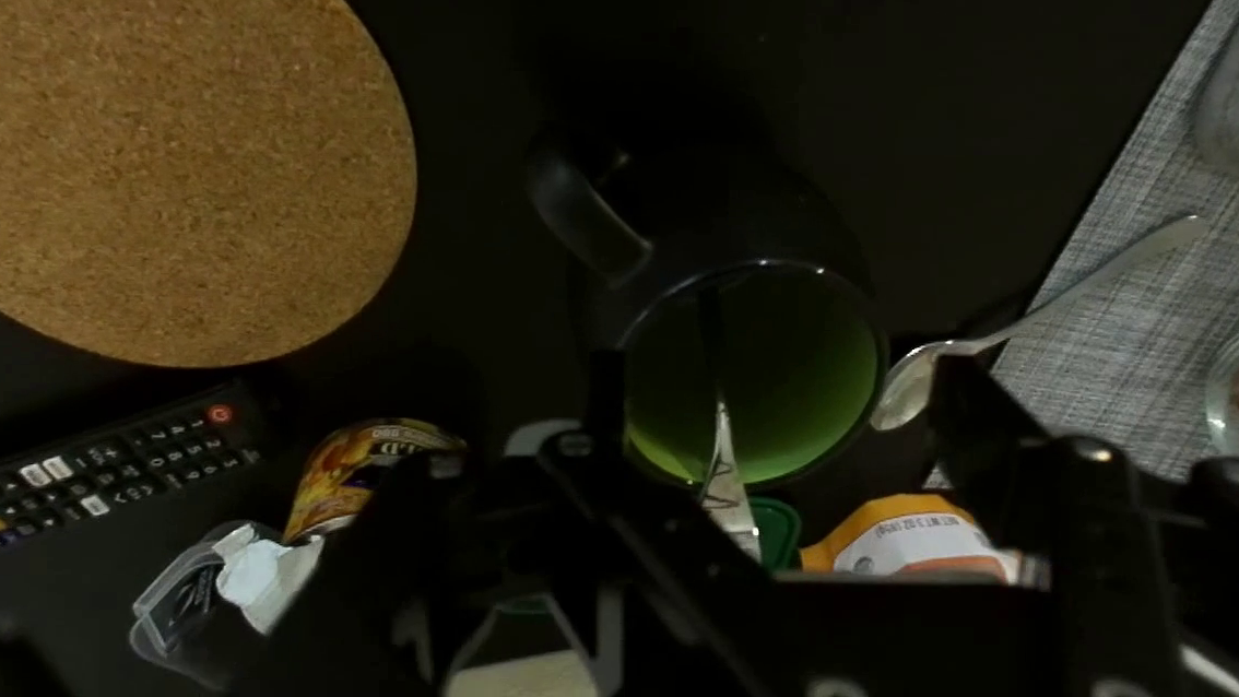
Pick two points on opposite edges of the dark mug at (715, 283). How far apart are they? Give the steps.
Real size ≈ 12.1 cm
Endpoints: (670, 150), (782, 476)
Apparent size = √((782 - 670)² + (476 - 150)²) = 345 px
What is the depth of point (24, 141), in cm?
27.7
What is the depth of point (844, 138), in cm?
32.1
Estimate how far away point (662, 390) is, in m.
0.265
